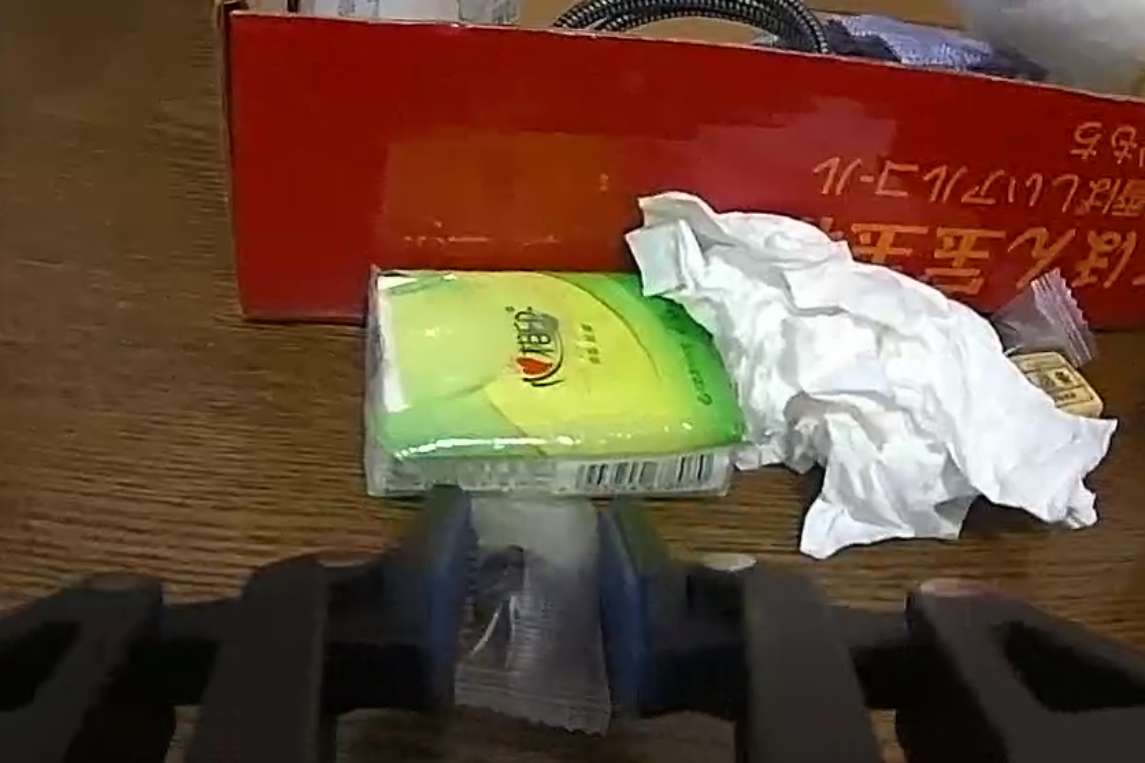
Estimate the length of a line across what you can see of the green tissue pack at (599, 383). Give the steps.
True size ≈ 6.5 cm
Opposite edges: (370, 383), (730, 383)
Size in pixels = 730 − 370 = 360 px
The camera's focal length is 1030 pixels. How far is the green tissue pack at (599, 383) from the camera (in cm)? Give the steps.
Depth = focal length × true size ÷ size in pixels = 1030 × 6.5 ÷ 360 = 18.6 cm
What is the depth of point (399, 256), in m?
0.206
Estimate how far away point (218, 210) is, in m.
0.247
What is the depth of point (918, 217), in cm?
21.6
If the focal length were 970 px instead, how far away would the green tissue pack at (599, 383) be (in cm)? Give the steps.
Depth = focal length × true size ÷ size in pixels = 970 × 6.5 ÷ 360 = 17.5 cm
